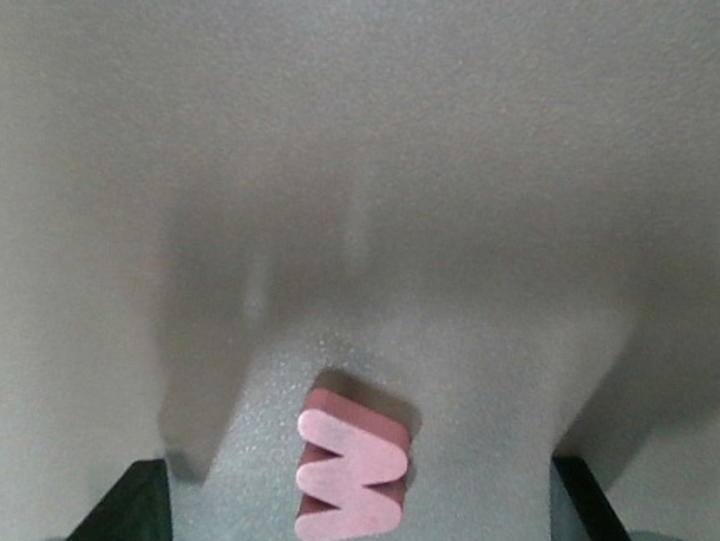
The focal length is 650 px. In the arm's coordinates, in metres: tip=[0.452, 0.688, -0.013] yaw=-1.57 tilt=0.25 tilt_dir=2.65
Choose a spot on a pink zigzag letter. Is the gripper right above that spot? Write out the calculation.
Pink zigzag letter: at (354, 466)
Spot straight below the gripper: (361, 466)
Offset right in the image ≈ 0.002 m
Offset up in the image ≈ 0.018 m
Image right, in the arm's axes = (cos(yaw), sin(yaw)) = (cos(-1.57), sin(-1.57)) = (0.001, -1.000)
Image up, in the arm's axes = (-sin(yaw), cos(yaw)) = (1.000, 0.001)
Move = offset right * image right + offset up * image up = 0.002 * (0.001, -1.000) + 0.018 * (1.000, 0.001) = (0.018, -0.002) m
Target = tip + move = (0.452, 0.688) + (0.018, -0.002) = (0.470, 0.686) m
Distance to move = sqrt(0.018^2 + (-0.002)^2) = 0.018 m
Lined up (within 0.02 m)? 0.018 < 0.02, so yes
